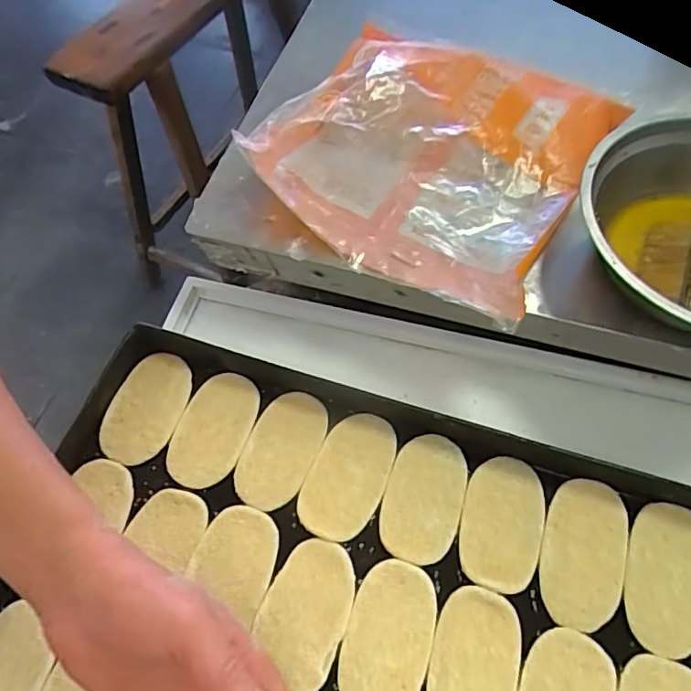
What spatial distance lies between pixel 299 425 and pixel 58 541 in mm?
223

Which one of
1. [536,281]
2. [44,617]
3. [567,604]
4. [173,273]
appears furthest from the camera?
[173,273]

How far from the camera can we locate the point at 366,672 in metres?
0.394

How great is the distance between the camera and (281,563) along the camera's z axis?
0.429m

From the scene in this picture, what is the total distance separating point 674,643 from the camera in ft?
1.311

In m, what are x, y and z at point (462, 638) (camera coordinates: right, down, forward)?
(0.083, 0.210, 0.406)

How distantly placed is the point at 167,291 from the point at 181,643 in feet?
4.482

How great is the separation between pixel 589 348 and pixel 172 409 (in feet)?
1.188

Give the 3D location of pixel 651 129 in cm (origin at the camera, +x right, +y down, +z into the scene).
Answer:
(25.6, -18.1, 47.4)

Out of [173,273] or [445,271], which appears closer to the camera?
[445,271]

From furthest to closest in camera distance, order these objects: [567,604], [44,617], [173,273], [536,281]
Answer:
[173,273] → [536,281] → [567,604] → [44,617]

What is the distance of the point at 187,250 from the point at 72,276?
0.429 m

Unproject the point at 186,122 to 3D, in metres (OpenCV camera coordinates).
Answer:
(-0.277, -0.386, 0.983)

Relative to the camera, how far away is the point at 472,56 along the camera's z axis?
0.544 meters

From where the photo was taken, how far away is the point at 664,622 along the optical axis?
0.404m

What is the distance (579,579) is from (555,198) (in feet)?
1.001

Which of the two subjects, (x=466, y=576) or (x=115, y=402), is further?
(x=115, y=402)

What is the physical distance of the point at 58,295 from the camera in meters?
1.686

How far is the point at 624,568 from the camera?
0.422 metres

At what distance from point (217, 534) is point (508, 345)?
0.305 meters

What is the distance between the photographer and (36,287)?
1.712 meters

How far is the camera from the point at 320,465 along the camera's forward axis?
465mm
